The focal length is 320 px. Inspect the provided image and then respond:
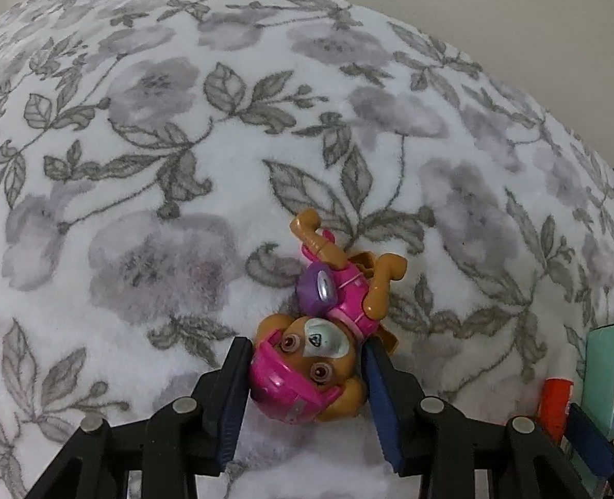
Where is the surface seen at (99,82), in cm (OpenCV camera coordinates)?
(-14.5, -12.0, 16.4)

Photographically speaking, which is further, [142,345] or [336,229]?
[336,229]

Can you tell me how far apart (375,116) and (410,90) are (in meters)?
0.05

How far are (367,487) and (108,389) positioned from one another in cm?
12.1

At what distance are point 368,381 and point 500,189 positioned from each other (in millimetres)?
155

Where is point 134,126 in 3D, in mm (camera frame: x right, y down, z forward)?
(-99, -72, 153)

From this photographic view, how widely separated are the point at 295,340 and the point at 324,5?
0.928ft

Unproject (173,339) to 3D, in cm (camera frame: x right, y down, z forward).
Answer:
(-5.6, 3.7, 11.9)

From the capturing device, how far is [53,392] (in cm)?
9.9

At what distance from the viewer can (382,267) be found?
4.63 inches

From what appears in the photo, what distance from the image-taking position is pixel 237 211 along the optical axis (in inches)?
5.66

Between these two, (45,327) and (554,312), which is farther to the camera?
(554,312)

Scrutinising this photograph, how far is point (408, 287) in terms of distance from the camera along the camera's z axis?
143 mm

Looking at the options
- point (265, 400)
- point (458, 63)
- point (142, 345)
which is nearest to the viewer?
point (265, 400)

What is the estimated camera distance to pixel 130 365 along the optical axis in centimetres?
11.2

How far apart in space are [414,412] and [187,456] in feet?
0.19

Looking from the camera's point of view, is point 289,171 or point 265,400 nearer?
point 265,400

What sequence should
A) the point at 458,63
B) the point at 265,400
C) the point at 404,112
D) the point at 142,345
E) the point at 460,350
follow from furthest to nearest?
the point at 458,63 → the point at 404,112 → the point at 460,350 → the point at 142,345 → the point at 265,400

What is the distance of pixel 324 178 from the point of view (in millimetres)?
157

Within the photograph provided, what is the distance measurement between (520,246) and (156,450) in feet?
0.67

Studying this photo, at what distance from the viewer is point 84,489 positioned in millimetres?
39

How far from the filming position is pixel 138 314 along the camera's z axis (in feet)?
0.39

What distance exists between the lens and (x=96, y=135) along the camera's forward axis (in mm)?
148
